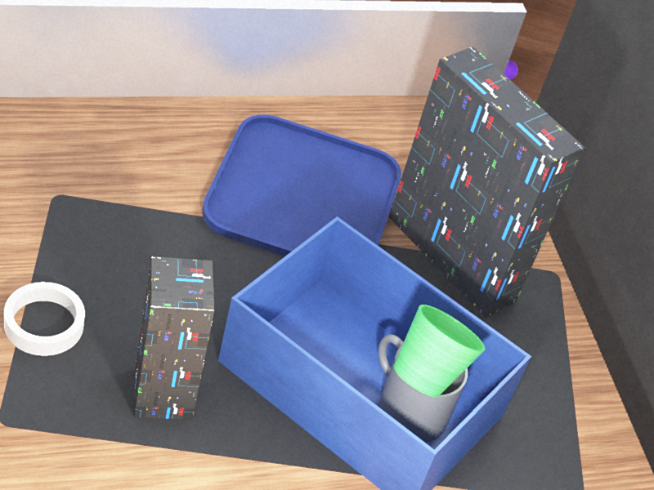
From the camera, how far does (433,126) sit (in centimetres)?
176.4

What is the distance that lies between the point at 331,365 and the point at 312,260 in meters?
0.134

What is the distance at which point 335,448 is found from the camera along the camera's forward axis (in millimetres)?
1622

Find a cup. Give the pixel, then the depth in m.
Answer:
(436, 351), 1.543 m

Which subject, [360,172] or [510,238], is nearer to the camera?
[510,238]

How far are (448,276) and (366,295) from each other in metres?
0.148

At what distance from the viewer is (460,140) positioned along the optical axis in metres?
1.732

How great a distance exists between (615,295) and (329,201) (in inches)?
17.19

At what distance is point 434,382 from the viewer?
1560mm

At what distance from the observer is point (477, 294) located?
181.7 centimetres

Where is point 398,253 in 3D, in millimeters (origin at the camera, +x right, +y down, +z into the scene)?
(97, 12, 1871)

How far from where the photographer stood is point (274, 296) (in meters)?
1.701

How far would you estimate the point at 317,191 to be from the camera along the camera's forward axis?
191.8cm

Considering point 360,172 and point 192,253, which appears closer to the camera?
point 192,253

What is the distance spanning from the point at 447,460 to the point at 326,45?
2.253ft

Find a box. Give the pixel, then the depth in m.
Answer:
(483, 180), 1.724 m

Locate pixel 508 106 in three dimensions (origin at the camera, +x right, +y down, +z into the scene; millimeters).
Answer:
(220, -168, 1669)

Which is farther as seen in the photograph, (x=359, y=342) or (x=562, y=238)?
(x=562, y=238)

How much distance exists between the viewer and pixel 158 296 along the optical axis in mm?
1474
